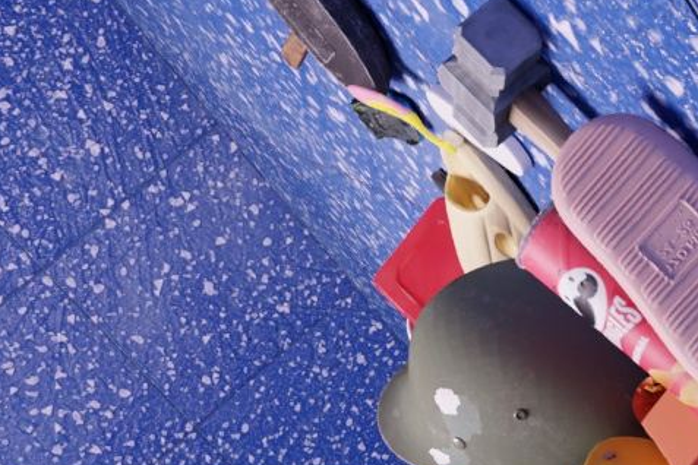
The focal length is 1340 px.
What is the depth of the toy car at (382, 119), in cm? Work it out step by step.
Edge pixels: (351, 106), (423, 137)
Actual span across the view ≈ 7.6 cm
Span in the image = √((423 - 351)² + (137 - 106)²) = 78 px
Depth = focal length · actual span / span in the image = 1340 · 7.6 / 78 = 130.6 cm
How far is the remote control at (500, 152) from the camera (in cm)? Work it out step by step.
Edge pixels: (425, 89), (531, 168)
Actual span across the view ≈ 10.9 cm
Span in the image = √((531 - 425)² + (168 - 89)²) = 132 px
Depth = focal length · actual span / span in the image = 1340 · 10.9 / 132 = 110.7 cm
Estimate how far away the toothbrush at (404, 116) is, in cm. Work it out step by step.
Edge pixels: (354, 110), (456, 145)
Actual span across the view ≈ 9.3 cm
Span in the image = √((456 - 354)² + (145 - 110)²) = 108 px
Depth = focal length · actual span / span in the image = 1340 · 9.3 / 108 = 115.4 cm
